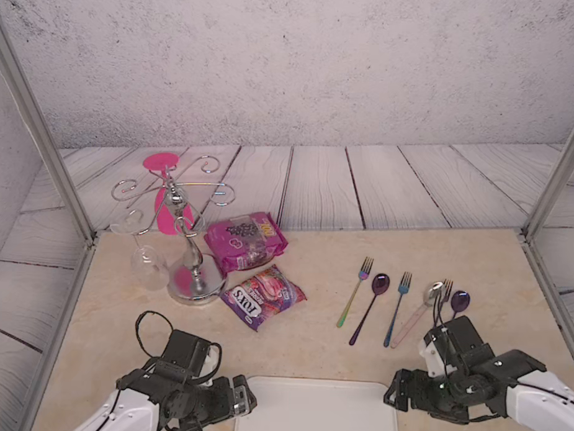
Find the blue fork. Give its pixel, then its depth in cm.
(405, 281), 112.6 cm
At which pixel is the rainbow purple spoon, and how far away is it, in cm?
(380, 285), 110.9 cm
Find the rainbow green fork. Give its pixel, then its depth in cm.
(363, 274), 114.5 cm
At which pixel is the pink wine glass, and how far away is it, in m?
(172, 215), 0.972 m
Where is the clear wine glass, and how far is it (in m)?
(150, 269), 0.945 m
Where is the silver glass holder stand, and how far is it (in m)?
(195, 278), 1.119 m
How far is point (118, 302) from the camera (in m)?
1.11
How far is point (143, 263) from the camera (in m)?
0.93
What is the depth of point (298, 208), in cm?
121.9
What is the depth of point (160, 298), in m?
1.10
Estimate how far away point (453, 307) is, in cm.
107.6
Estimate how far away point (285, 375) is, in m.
0.97
